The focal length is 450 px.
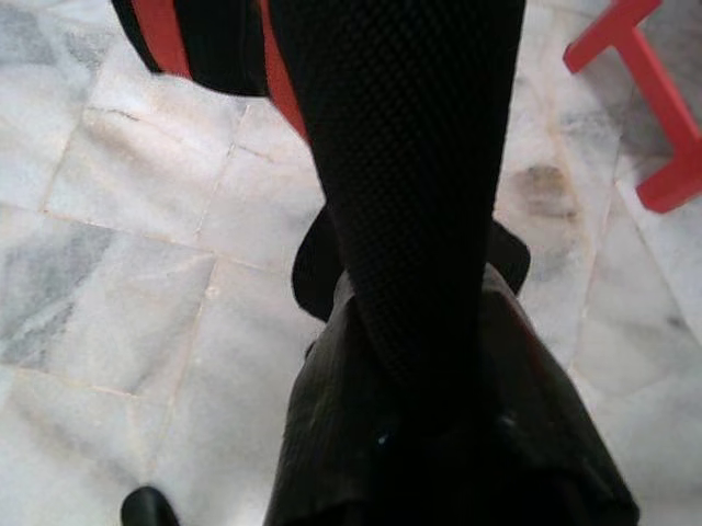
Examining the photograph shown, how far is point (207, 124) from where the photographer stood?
768mm

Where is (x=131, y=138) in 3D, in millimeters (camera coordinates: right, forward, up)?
(-386, 764, 211)

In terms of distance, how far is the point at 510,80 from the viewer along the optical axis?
59 mm

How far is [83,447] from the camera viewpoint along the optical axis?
0.669 meters

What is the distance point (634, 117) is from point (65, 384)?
1070 mm

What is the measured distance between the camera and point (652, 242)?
29.93 inches

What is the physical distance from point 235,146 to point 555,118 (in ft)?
1.878

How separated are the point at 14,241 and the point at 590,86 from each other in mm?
1045

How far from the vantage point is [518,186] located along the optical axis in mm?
767

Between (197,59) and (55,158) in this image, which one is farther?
(55,158)

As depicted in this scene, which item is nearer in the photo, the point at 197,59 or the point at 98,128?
the point at 197,59

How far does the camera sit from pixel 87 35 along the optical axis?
0.796 meters

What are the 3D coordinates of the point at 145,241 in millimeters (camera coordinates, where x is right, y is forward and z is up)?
(-344, 730, 29)

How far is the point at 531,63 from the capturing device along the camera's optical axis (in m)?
0.807

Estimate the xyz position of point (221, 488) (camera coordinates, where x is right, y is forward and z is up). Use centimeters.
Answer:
(-19.7, 65.5, -34.2)

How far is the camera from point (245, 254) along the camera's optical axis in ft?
2.380

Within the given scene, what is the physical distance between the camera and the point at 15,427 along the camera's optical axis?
0.676 meters

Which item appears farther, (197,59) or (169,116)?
(169,116)

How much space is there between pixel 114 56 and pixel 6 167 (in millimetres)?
269

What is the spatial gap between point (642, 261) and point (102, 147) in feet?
3.124

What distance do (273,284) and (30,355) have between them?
40.1cm
